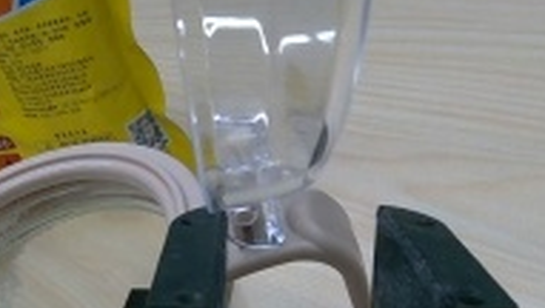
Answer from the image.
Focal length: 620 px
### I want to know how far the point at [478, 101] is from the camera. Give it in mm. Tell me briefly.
The point at [478, 101] is at a depth of 288 millimetres.

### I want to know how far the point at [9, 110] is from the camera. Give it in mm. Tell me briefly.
The point at [9, 110] is at a depth of 247 millimetres.

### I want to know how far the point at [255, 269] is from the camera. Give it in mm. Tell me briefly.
The point at [255, 269] is at a depth of 97 millimetres.

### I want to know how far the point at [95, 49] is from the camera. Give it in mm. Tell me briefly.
The point at [95, 49] is at a depth of 243 millimetres.

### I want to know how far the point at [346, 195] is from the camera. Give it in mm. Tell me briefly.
The point at [346, 195] is at a depth of 257 millimetres.

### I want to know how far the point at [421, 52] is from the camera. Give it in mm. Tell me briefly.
The point at [421, 52] is at a depth of 331 millimetres.

